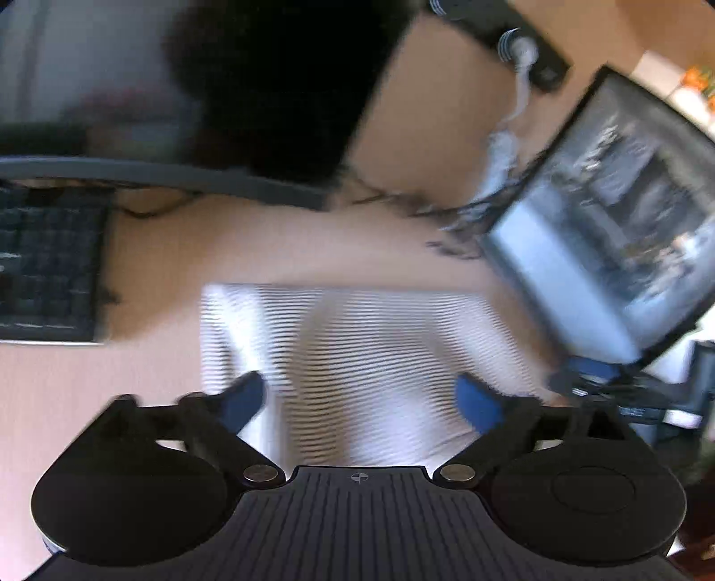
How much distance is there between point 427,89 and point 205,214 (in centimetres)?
31.0

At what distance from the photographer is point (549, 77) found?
1.210 feet

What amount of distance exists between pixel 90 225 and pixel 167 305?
3.55 inches

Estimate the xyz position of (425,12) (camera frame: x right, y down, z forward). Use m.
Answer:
(0.079, -0.327, 0.285)

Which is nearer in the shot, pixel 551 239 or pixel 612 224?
pixel 612 224

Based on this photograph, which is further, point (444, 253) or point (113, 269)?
point (444, 253)

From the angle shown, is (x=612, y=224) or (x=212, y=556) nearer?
(x=212, y=556)

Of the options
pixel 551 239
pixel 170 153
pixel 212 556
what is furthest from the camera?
pixel 551 239

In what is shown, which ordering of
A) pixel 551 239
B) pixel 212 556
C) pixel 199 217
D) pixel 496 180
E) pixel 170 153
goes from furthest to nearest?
pixel 496 180 > pixel 551 239 > pixel 199 217 > pixel 170 153 > pixel 212 556

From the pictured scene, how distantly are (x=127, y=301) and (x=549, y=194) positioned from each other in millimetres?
532

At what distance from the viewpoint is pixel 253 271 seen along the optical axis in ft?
0.950

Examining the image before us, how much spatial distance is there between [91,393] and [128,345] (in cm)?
4.6

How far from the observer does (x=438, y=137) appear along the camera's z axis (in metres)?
0.430

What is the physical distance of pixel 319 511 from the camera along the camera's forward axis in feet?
0.158

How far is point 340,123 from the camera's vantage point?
20.1cm

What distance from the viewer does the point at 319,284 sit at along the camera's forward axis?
1.038ft

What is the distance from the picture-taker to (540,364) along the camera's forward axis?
38.7cm

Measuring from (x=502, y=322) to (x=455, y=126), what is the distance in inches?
11.13

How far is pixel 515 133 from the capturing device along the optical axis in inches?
17.63

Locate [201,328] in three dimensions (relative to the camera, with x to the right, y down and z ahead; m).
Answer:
(-0.119, 0.030, 0.231)

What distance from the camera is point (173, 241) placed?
0.268 metres

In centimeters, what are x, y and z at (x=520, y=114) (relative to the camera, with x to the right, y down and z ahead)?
(25.6, -27.5, 42.9)

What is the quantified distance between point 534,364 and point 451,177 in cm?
30.7
